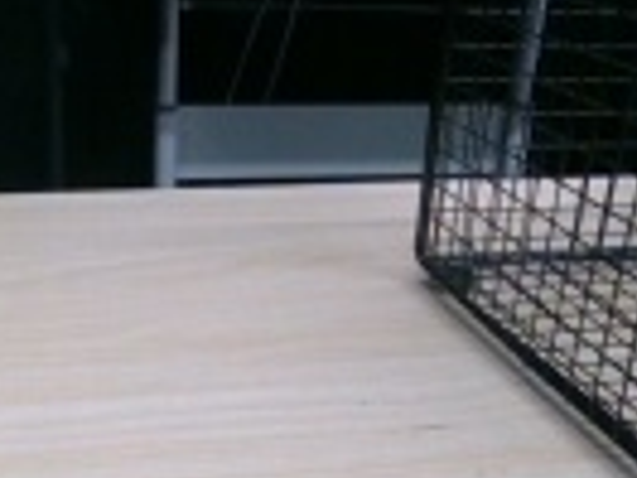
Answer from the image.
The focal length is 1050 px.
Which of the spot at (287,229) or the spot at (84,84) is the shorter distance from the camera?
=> spot at (287,229)
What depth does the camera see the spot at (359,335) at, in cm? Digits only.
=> 37.7
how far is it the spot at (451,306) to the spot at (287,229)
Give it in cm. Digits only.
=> 10.3
